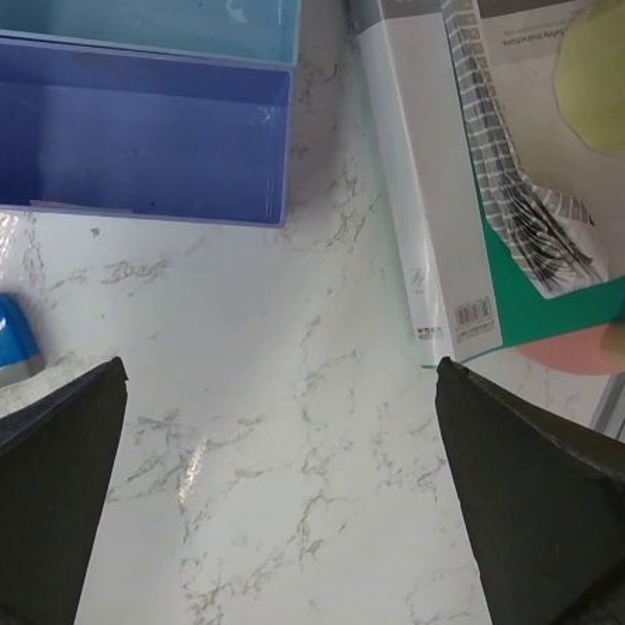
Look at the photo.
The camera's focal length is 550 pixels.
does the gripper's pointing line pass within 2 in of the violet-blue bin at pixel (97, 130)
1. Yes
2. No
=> 2
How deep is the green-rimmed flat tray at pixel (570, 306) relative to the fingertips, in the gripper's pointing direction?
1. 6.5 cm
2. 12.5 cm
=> 2
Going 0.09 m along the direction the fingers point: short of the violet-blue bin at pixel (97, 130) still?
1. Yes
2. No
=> 1
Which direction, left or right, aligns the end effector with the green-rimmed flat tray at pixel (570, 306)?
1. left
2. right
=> 2
